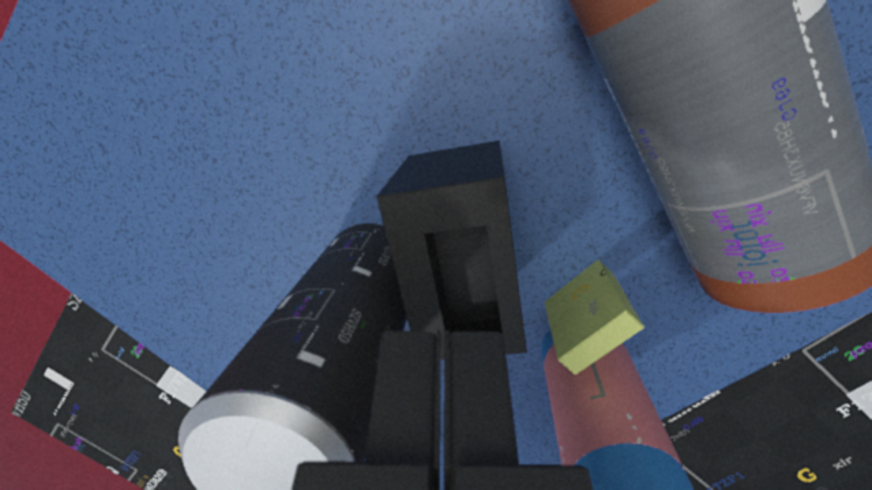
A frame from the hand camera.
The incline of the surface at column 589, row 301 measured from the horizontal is 90°.
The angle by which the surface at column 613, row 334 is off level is 0°.
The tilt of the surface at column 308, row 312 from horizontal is 90°.
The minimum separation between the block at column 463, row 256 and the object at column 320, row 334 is 6 millimeters.
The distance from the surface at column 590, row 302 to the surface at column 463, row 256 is 71 millimeters.
